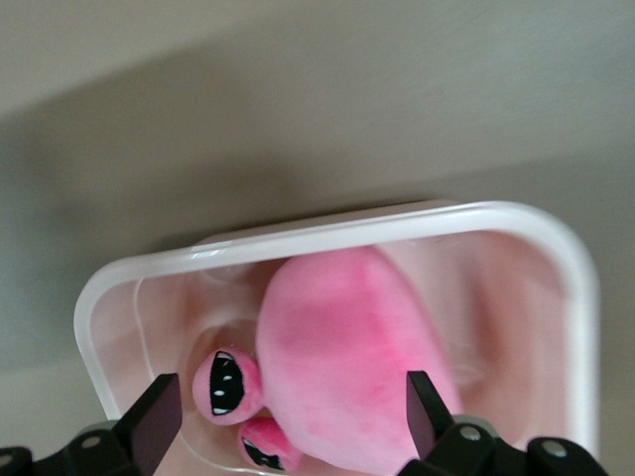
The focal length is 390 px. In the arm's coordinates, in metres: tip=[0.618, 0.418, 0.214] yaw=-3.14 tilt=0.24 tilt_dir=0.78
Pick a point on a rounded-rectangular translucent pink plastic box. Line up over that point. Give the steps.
Rounded-rectangular translucent pink plastic box: at (503, 277)
Spot straight below the gripper: (344, 239)
Gap right in the picture ≈ 0.140 m
Gap up in the picture ≈ -0.023 m
Picture right, in the arm's axes = (cos(yaw), sin(yaw)) = (cos(-3.14), sin(-3.14)) = (-1.000, -0.002)
Picture up, in the arm's axes = (-sin(yaw), cos(yaw)) = (0.002, -1.000)
Move = gap right * picture right + gap up * picture up = 0.140 * (-1.000, -0.002) + (-0.023) * (0.002, -1.000) = (-0.140, 0.023) m
Goal = tip + move = (0.618, 0.418) + (-0.140, 0.023) = (0.478, 0.441) m
Distance to move = sqrt((-0.140)^2 + 0.023^2) = 0.142 m
Lined up before the move (within 0.02 m)? 0.142 >= 0.02, so no
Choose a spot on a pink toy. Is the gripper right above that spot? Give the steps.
Pink toy: at (344, 326)
Spot straight below the gripper: (344, 239)
Gap right in the picture ≈ 0.012 m
Gap up in the picture ≈ -0.030 m
Picture right, in the arm's axes = (cos(yaw), sin(yaw)) = (cos(-3.14), sin(-3.14)) = (-1.000, -0.002)
Picture up, in the arm's axes = (-sin(yaw), cos(yaw)) = (0.002, -1.000)
Move = gap right * picture right + gap up * picture up = 0.012 * (-1.000, -0.002) + (-0.030) * (0.002, -1.000) = (-0.012, 0.030) m
Goal = tip + move = (0.618, 0.418) + (-0.012, 0.030) = (0.606, 0.448) m
Distance to move = sqrt((-0.012)^2 + 0.030^2) = 0.032 m
Lined up (within 0.02 m)? 0.032 >= 0.02, so no
